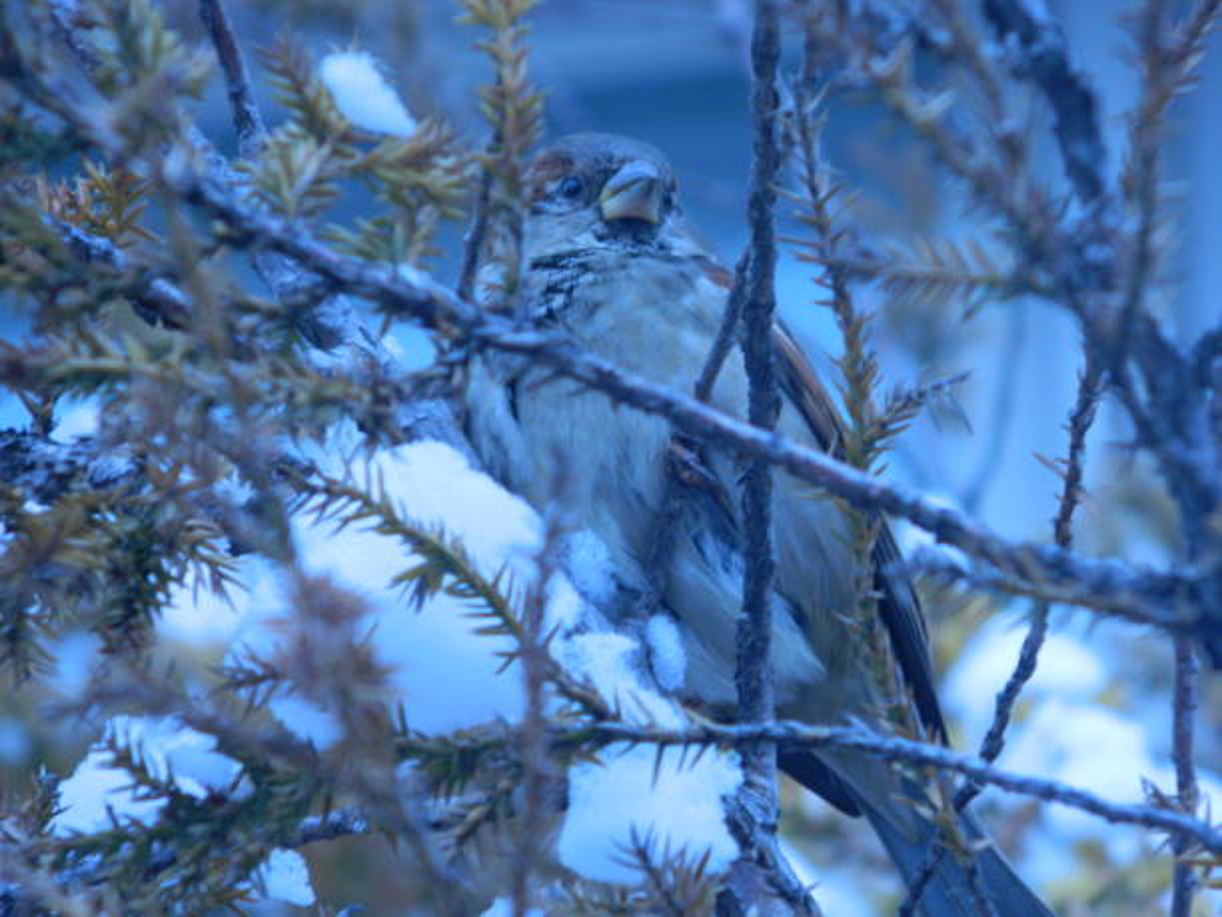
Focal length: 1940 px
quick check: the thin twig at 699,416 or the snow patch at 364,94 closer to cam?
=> Looks like the thin twig.
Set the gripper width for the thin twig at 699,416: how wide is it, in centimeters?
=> About 0.4 cm across.
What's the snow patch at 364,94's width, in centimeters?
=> I'd say 1.0 cm.
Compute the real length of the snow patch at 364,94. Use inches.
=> About 0.8 in.
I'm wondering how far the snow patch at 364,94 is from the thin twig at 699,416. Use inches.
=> It's about 3.9 in.
